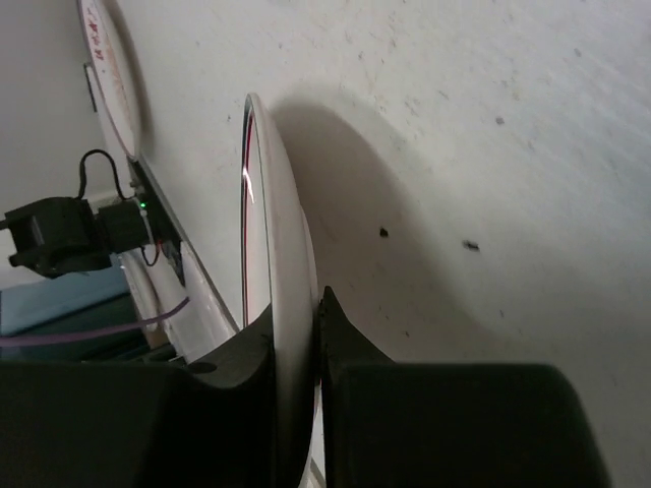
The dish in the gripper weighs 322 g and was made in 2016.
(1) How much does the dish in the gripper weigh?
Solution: The dish in the gripper weighs 322 g.
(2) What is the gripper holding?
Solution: a white plate
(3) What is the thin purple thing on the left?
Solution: a cable
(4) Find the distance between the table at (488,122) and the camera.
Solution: Maybe 3.7 inches.
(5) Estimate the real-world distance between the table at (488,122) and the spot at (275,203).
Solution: Best guess: 2.3 inches.
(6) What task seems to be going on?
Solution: picking up or placing a dish
